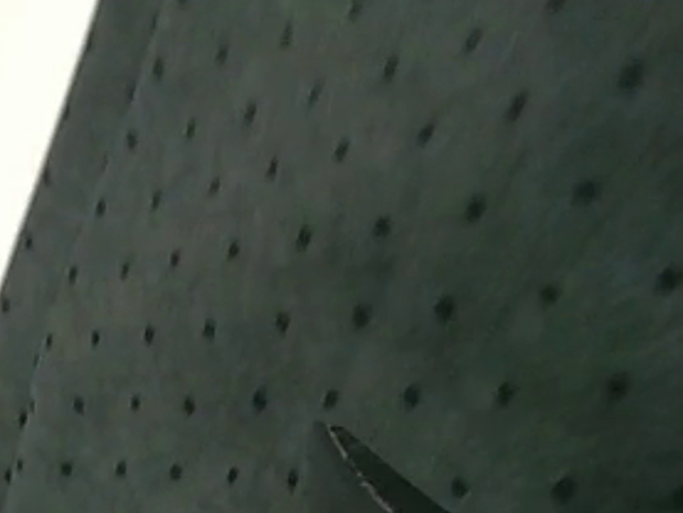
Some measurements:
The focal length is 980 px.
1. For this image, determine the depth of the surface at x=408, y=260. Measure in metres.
The camera is 0.24 m from the surface at x=408, y=260.
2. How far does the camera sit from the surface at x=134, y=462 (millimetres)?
The camera is 273 mm from the surface at x=134, y=462.
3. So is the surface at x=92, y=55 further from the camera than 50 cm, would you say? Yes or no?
No.
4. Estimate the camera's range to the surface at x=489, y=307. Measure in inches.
About 9 in from the camera.
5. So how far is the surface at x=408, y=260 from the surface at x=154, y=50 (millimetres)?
Around 113 mm, point to point.
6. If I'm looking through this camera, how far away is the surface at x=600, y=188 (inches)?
Roughly 8 in.
